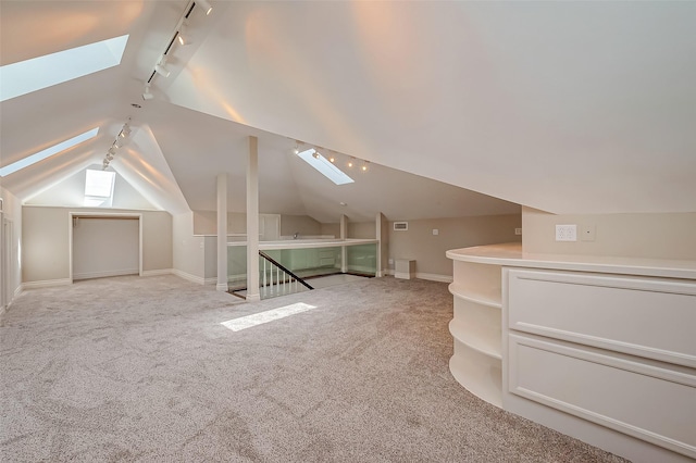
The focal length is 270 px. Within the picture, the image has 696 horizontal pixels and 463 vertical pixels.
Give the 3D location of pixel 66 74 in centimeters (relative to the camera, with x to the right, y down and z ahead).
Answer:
(-233, -130, 223)

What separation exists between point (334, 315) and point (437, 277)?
3.72m

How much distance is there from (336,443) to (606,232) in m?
2.30

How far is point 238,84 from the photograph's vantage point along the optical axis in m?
2.43

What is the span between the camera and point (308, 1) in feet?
4.76

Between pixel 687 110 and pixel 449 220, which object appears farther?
pixel 449 220

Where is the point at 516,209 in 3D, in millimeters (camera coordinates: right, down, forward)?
(3469, -460, 5539)

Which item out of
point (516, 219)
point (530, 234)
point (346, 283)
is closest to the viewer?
point (530, 234)

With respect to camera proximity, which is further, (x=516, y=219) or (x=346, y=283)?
(x=346, y=283)

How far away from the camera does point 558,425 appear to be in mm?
1669

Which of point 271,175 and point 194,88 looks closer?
point 194,88

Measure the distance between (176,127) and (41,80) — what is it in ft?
7.22

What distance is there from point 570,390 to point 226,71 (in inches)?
136

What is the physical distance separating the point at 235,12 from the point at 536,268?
256 cm

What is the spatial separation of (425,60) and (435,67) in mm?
67

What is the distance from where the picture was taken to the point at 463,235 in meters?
6.45

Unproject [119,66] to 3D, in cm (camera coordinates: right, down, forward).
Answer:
(-215, -154, 252)

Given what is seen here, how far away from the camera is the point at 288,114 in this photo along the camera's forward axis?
2.50 metres

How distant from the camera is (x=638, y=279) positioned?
143 centimetres

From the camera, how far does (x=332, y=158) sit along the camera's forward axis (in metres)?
5.26

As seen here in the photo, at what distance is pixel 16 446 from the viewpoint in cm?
156

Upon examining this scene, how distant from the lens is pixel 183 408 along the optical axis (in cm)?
190

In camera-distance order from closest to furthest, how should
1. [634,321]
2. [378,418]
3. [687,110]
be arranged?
[687,110], [634,321], [378,418]
